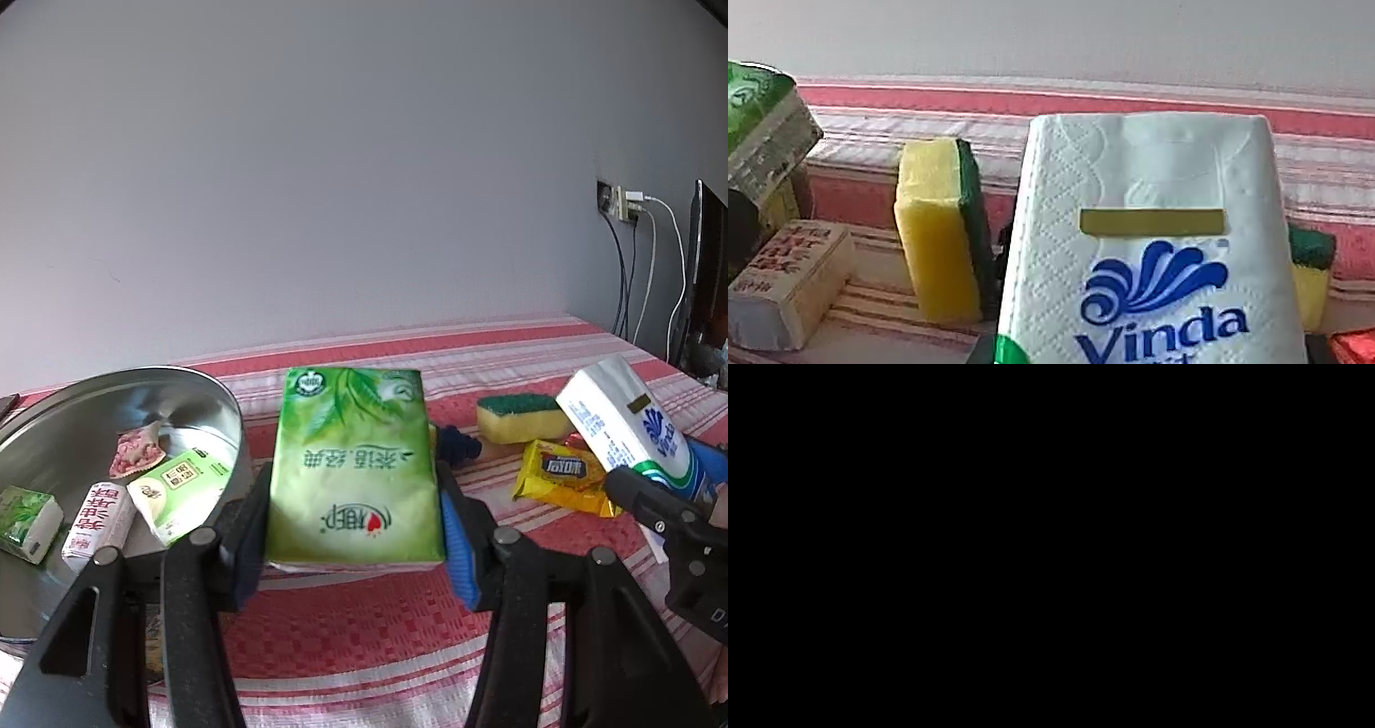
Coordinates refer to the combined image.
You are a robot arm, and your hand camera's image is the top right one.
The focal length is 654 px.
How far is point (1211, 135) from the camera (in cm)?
13.2
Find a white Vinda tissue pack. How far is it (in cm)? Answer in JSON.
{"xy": [1153, 296], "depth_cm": 10.9}
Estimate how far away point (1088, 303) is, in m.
0.108
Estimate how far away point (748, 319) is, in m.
0.203
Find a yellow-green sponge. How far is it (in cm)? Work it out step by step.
Location: (937, 238)
Edges: (900, 242), (988, 226)
Span in the image = sqrt((988 - 900)**2 + (242 - 226)**2) = 89 px
Real span ~ 3.1 cm
Depth = focal length * real span / span in the image = 654 * 3.1 / 89 = 22.8 cm
